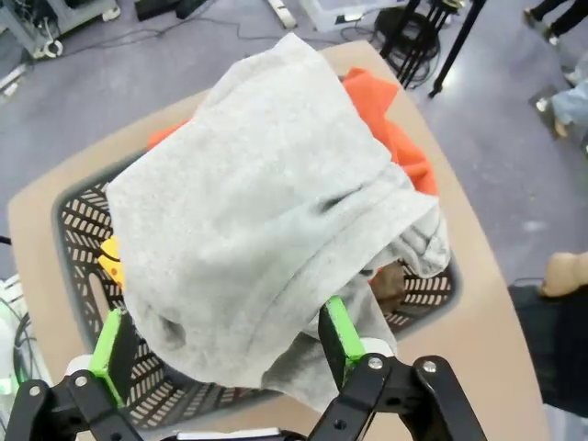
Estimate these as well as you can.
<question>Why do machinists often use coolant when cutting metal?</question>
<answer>Coolant carries away heat and reduces friction, which helps the cutting tool last longer.</answer>
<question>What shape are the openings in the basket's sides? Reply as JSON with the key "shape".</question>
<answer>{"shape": "slots"}</answer>
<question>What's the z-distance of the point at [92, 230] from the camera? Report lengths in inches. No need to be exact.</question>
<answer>12 inches</answer>
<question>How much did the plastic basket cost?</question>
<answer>The photo can't tell me what the basket cost.</answer>
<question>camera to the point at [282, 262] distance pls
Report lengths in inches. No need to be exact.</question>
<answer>5 inches</answer>
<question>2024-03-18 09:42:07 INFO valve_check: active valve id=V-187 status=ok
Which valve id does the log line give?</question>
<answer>The log line gives the valve id V-187.</answer>
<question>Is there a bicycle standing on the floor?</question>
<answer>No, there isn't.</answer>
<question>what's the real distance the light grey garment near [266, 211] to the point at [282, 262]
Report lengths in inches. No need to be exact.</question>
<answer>1 inch</answer>
